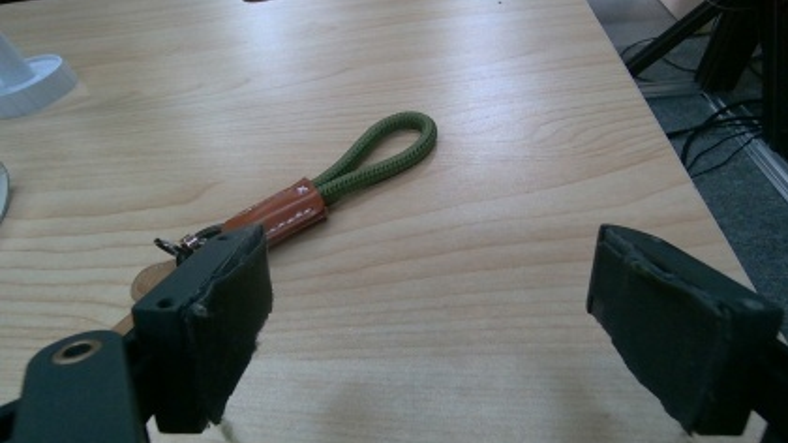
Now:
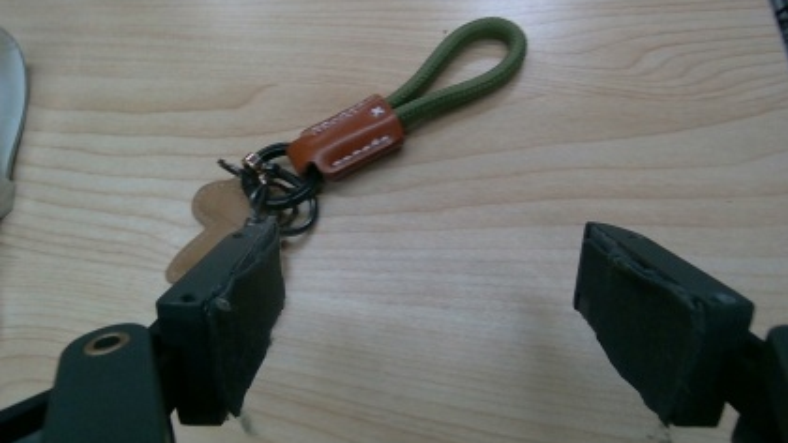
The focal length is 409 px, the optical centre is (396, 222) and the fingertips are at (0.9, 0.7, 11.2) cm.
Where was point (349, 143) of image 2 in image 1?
[275, 217]
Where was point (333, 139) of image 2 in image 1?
[260, 215]
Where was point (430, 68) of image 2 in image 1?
[353, 154]
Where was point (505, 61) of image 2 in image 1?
[418, 141]
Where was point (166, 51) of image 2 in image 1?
[134, 165]
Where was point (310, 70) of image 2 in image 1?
[254, 167]
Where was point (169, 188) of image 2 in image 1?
[114, 275]
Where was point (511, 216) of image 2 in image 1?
[425, 269]
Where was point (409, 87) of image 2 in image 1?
[334, 169]
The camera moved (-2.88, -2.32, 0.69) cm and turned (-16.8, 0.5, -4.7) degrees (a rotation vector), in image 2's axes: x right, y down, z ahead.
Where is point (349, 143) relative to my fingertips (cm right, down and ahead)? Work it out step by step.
Match in image 1: (275, 217)
Lens distortion: small
Corrected for the turn = (275, 217) rotated by (16.8, -0.5, 4.7) degrees = (271, 82)
Shift in x = 271 − 349 = -78 px
Pixels from centre = 271 − 396 = -125 px
Depth = (focal length × move right − pixels from centre × move ahead) / shift = (409 × (-2.88) − (-125) × 0.69) / (-78) = (-1177.92 − (-86.25)) / (-78) = -1091.67 / (-78) = 14.0 cm
Right of the camera = (x − centre x) × depth / focal length = (349 − 396) × 14.0 / 409 = -1.6 cm
Down from the camera = (y − centre y) × depth / focal length = (143 − 222) × 14.0 / 409 = -2.7 cm
Offset = (right, down, depth) − fingertips = (-1.6, -2.7, 14.0) − (0.9, 0.7, 11.2) = (-2.5, -3.4, 2.8) cm
Would the fingertips close on that exact spot? no
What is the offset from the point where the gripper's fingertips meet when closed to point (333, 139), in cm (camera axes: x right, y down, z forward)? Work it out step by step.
Match in image 1: (260, 215)
Lens distortion: small
Corrected for the turn = (260, 215) rotated by (16.8, -0.5, 4.7) degrees = (255, 78)
Shift in x = 255 − 333 = -78 px
Pixels from centre = 255 − 396 = -141 px
Depth = (focal length × move right − pixels from centre × move ahead) / shift = (409 × (-2.88) − (-141) × 0.69) / (-78) = (-1177.92 − (-97.29)) / (-78) = -1080.63 / (-78) = 13.9 cm
Right of the camera = (x − centre x) × depth / focal length = (333 − 396) × 13.9 / 409 = -2.1 cm
Down from the camera = (y − centre y) × depth / focal length = (139 − 222) × 13.9 / 409 = -2.8 cm
Offset = (right, down, depth) − fingertips = (-2.1, -2.8, 13.9) − (0.9, 0.7, 11.2) = (-3.0, -3.5, 2.7) cm
Would the fingertips close on that exact spot? no
